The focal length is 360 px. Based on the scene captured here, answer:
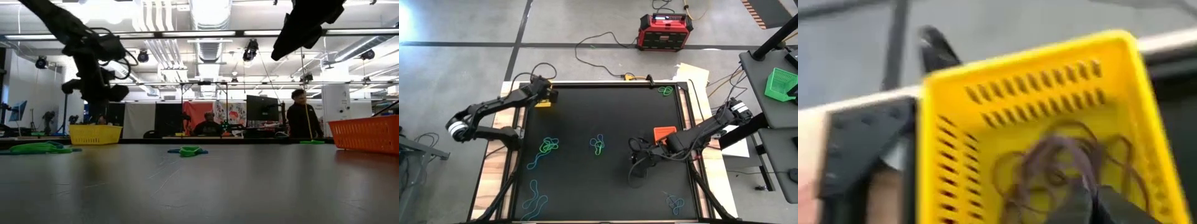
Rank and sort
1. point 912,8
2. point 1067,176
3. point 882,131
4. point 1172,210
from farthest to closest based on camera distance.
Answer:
1. point 912,8
2. point 882,131
3. point 1067,176
4. point 1172,210

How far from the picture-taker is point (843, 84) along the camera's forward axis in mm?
1530

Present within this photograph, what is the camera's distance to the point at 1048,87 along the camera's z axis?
0.624 feet

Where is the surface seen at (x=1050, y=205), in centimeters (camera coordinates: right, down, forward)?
(3.0, 5.2, 19.7)

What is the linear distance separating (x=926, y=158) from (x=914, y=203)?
0.046m

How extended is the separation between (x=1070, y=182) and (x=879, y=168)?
0.126m

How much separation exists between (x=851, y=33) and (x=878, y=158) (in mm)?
1552

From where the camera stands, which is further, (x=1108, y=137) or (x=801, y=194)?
(x=801, y=194)

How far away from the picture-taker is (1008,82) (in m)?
0.186

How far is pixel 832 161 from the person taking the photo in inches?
9.37

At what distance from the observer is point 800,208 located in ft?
0.852

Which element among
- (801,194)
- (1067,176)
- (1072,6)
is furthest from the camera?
(1072,6)

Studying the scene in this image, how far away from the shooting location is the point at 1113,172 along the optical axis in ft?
0.628

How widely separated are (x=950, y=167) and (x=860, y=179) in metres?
0.070

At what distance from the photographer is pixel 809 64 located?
1.652m

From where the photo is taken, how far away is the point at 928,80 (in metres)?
0.186

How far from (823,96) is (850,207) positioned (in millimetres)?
1436

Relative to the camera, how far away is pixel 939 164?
184 millimetres

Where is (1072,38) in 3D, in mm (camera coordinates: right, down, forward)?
(260, -255, 1241)

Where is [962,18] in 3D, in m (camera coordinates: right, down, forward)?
(-0.124, -0.360, 1.463)

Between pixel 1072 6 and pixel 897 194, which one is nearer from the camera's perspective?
pixel 897 194

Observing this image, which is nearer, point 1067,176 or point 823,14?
point 1067,176

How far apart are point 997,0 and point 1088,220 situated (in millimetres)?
1440
